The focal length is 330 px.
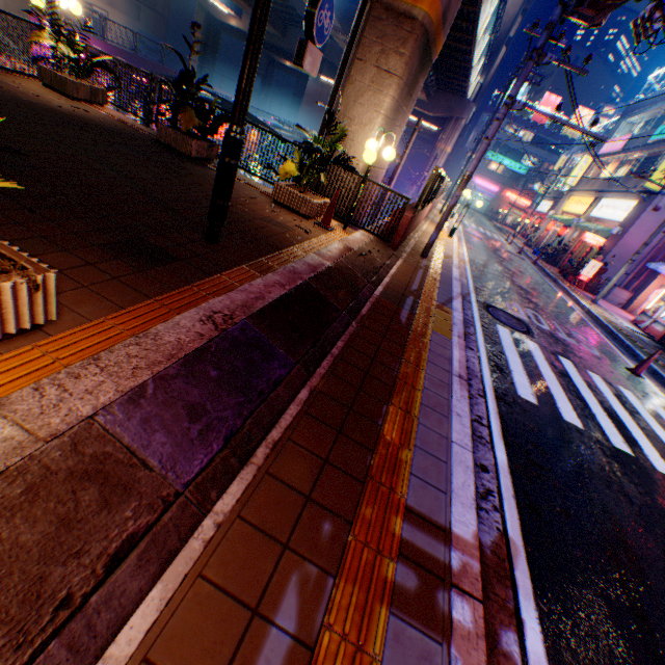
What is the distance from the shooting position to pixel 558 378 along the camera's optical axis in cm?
656

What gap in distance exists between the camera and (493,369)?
5.71 m

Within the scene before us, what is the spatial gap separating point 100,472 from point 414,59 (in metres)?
9.86

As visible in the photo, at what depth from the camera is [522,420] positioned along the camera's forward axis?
4648 millimetres

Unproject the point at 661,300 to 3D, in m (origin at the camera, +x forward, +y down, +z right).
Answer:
(15.12, -1.44, 14.95)

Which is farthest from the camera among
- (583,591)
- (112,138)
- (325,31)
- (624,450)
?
(112,138)

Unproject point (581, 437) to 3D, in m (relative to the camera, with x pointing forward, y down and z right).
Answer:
(4.89, 1.55, 3.66)

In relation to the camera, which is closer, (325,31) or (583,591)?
(583,591)

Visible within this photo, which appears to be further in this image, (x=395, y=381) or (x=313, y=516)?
(x=395, y=381)

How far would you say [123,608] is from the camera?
1464 mm

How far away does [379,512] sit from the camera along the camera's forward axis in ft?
7.70

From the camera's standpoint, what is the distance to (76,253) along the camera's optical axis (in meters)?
3.19

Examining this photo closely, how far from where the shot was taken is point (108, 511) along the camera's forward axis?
5.39 feet

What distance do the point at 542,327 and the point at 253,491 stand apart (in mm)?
9868

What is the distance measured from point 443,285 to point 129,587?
8002 millimetres

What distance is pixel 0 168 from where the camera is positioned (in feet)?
13.1

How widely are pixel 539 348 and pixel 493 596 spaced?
666 cm

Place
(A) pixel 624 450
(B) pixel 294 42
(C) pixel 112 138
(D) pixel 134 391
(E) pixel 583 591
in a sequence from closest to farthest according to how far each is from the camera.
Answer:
(D) pixel 134 391, (E) pixel 583 591, (A) pixel 624 450, (C) pixel 112 138, (B) pixel 294 42

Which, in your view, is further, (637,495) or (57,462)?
(637,495)

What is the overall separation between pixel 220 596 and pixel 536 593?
240cm

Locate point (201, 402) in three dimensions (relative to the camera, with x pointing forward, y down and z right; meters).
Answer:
(2.36, 0.50, -0.93)

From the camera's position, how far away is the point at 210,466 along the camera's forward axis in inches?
82.5

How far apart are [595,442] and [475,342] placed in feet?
7.76
